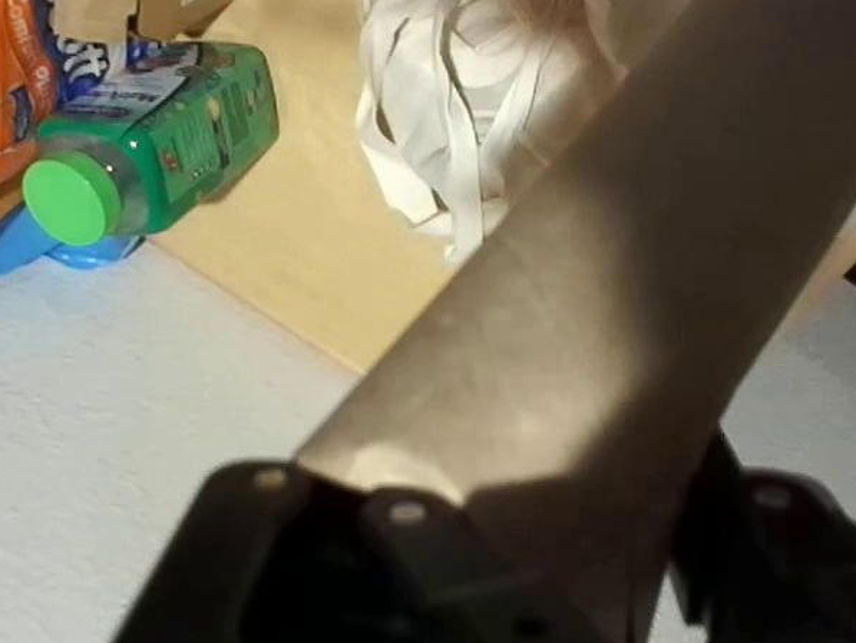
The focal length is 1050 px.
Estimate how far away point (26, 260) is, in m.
0.815
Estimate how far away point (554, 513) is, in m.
0.128
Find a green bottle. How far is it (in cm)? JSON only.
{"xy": [158, 139], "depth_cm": 65.7}
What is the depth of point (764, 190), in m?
0.152
